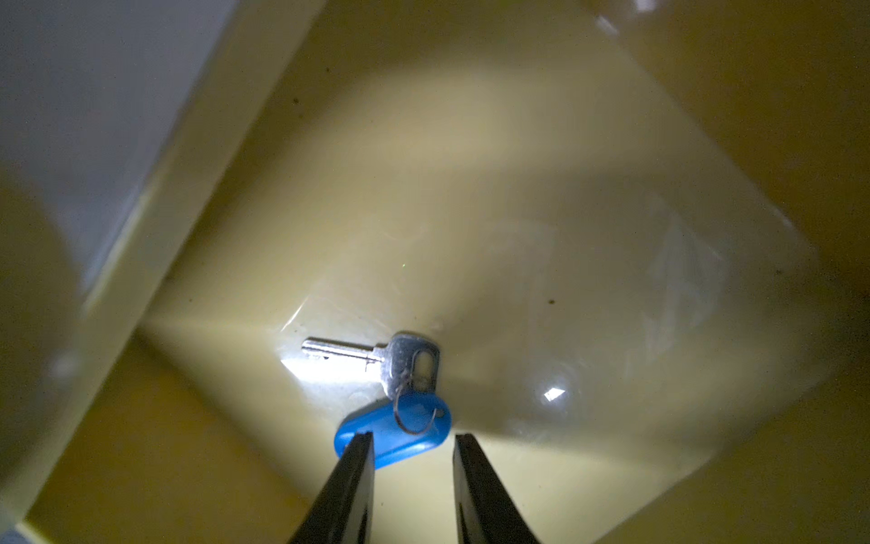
For the fingers to line up with the blue-tagged key @ (409, 424), the hand should shift 5 millimetres left.
Only counting the approach direction, the blue-tagged key @ (409, 424) is forward of the fingertip plane by 13 millimetres.
